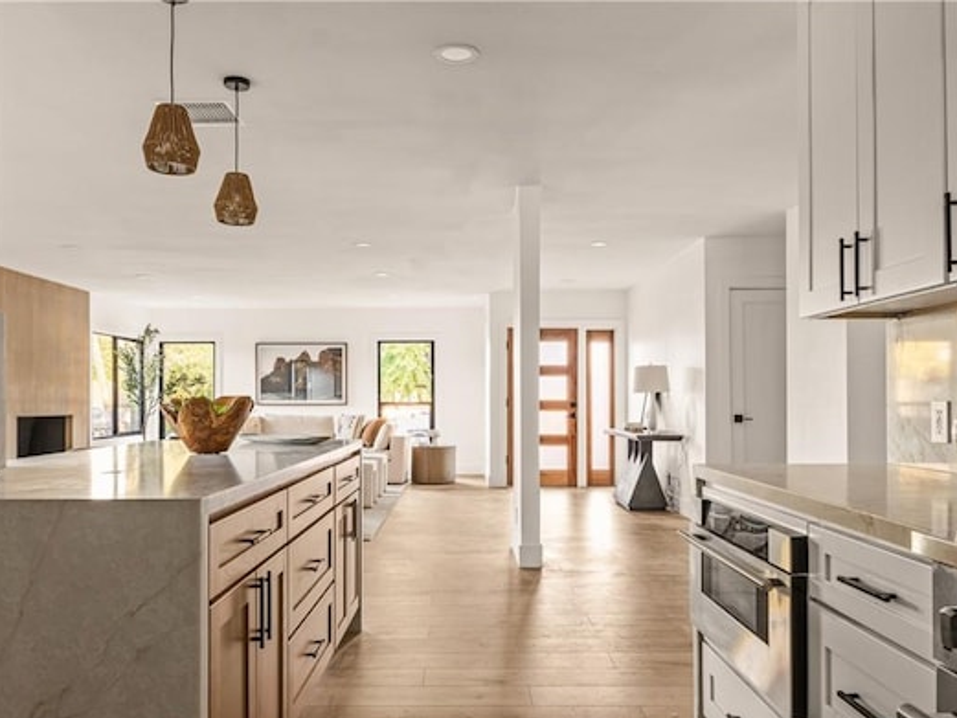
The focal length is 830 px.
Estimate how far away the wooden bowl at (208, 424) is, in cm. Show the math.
Edges: (161, 408), (253, 407)
True span ~ 31.0 cm
Apparent span = sqrt((253 - 161)**2 + (408 - 407)**2) = 92 px
Distance from the camera = focal length * true span / apparent span = 830 * 31.0 / 92 = 279.7 cm
